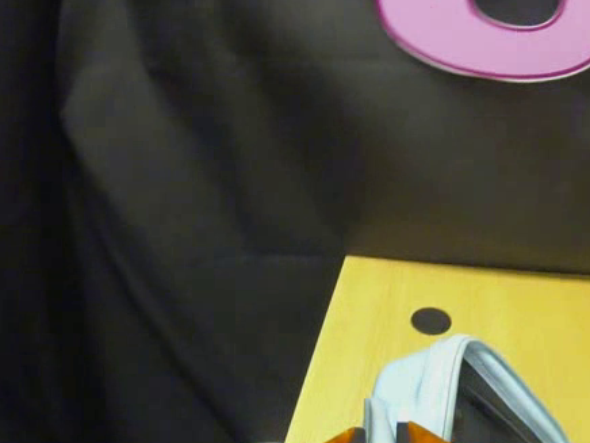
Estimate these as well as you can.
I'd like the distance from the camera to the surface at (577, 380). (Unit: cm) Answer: It's 40.8 cm away.
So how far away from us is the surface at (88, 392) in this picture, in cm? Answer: About 59.1 cm.
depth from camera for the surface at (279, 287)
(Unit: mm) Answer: The camera is 715 mm from the surface at (279, 287).
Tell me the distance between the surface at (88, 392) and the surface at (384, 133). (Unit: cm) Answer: Looks like 62.4 cm.
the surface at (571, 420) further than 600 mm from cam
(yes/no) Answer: no
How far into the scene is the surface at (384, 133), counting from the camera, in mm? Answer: 524 mm, roughly.
